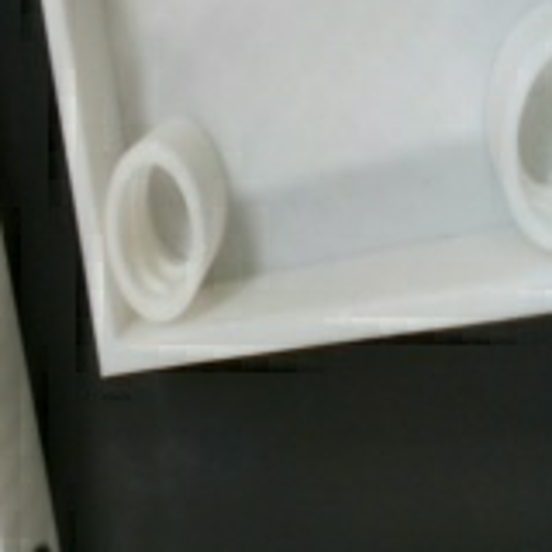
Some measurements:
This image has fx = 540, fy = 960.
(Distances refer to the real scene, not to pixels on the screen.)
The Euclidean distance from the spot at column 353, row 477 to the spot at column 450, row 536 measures 4 centimetres.
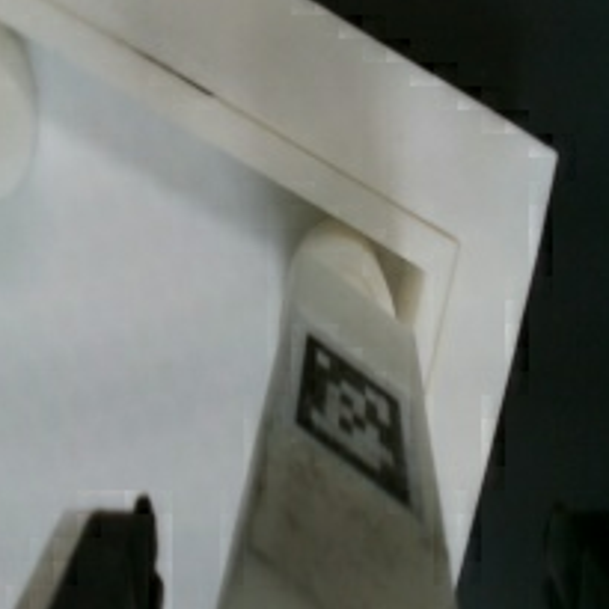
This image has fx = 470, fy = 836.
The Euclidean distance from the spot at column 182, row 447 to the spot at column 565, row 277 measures 13 centimetres.
